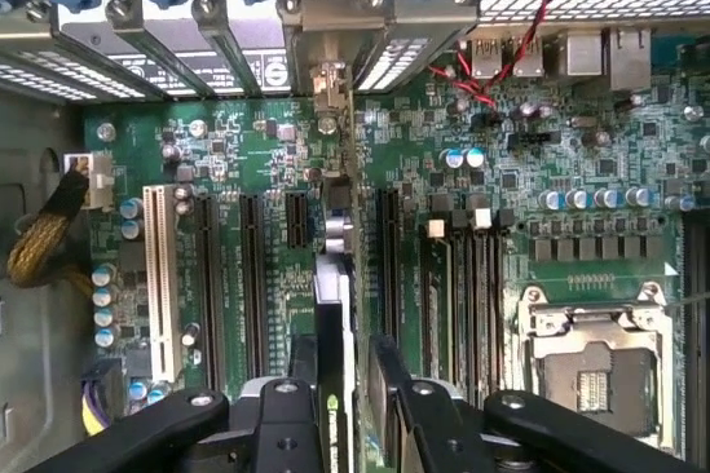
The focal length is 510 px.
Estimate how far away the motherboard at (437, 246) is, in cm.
23.6
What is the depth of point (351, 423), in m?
0.17
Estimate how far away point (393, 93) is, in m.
0.23
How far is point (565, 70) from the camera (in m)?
0.21
